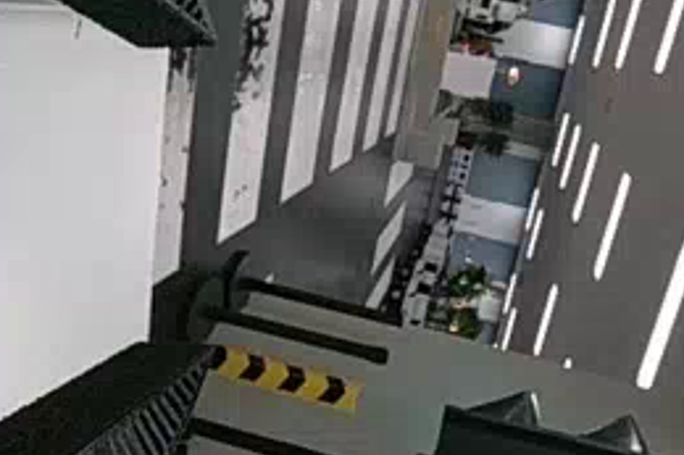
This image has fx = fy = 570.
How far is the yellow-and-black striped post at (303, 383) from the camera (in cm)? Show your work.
Real size ≈ 62.6 cm
Endpoints: (224, 361), (356, 399)
Apparent size = √((356 - 224)² + (399 - 361)²) = 137 px
Depth = focal length × real size / apparent size = 570 × 62.6 / 137 = 260.5 cm
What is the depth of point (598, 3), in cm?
1178.9
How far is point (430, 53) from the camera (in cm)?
707.6
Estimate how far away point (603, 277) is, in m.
6.33
